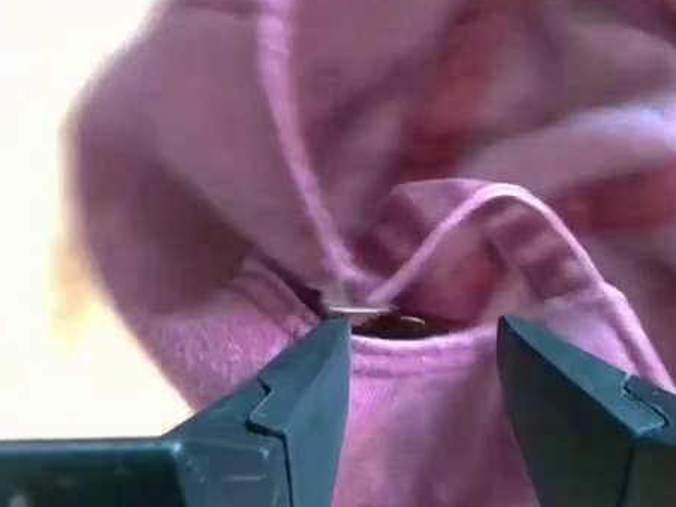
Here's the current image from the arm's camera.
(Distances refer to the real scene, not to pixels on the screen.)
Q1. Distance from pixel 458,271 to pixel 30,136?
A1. Around 5.0 inches.

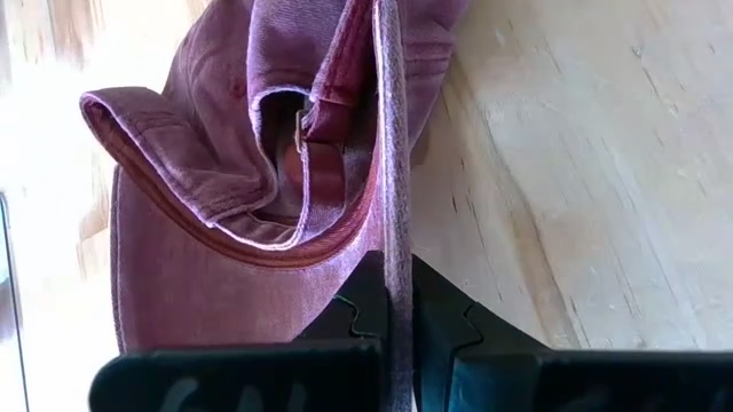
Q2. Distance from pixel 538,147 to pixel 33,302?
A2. Around 13.9 inches.

